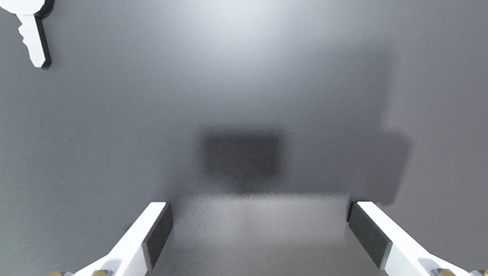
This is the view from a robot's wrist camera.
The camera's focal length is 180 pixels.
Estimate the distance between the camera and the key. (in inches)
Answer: roughly 2.8 inches
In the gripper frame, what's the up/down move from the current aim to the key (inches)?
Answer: up by 3.6 inches
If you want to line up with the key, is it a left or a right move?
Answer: left
